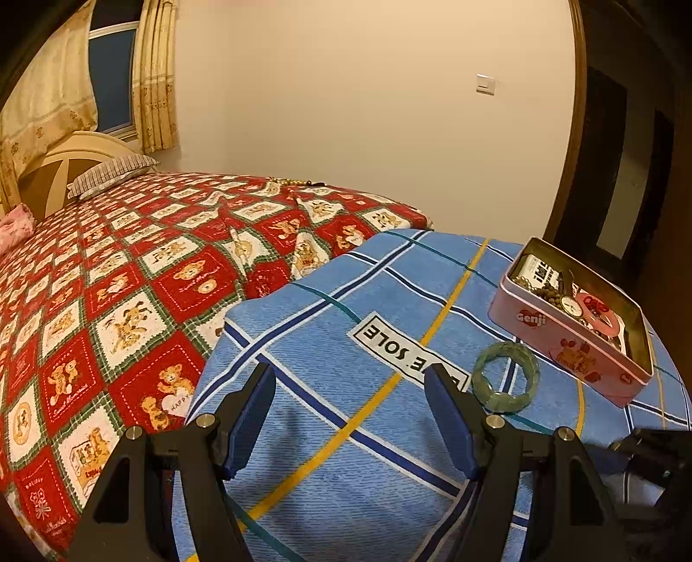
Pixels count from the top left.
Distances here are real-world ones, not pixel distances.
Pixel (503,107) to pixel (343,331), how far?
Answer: 51.1 in.
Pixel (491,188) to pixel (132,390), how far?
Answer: 55.5 in.
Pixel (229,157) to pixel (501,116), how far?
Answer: 75.9 in.
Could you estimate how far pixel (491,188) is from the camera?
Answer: 42.6 in.
